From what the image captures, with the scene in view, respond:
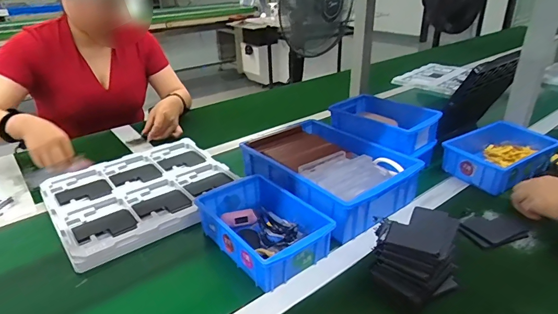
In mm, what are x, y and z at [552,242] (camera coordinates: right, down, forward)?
(429, 134, 591)

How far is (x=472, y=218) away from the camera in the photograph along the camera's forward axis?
65.9 centimetres

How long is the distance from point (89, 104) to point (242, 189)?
2.154 feet

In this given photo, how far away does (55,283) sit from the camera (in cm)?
54.0

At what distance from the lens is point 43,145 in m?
0.747

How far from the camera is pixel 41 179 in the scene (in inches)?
31.52

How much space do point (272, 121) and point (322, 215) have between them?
851mm

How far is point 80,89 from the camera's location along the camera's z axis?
41.14 inches

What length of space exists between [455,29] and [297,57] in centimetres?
141.0

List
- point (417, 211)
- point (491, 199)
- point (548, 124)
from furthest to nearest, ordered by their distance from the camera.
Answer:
1. point (548, 124)
2. point (491, 199)
3. point (417, 211)

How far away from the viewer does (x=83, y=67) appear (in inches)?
40.43

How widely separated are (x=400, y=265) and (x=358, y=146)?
0.364 m

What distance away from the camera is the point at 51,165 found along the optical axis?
0.753 m

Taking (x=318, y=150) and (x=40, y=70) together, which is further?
(x=40, y=70)

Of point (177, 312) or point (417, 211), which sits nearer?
point (417, 211)

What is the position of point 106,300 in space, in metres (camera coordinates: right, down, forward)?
(-0.252, 0.209, 0.550)

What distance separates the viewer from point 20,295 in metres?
0.523

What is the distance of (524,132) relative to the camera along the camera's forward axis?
0.889 metres

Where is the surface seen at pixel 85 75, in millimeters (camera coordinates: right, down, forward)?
(-532, -224, 1037)

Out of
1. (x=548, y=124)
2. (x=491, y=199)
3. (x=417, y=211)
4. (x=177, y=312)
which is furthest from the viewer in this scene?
(x=548, y=124)

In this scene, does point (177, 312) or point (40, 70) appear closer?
point (177, 312)

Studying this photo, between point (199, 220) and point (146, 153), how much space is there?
0.286m

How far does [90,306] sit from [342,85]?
0.944 metres
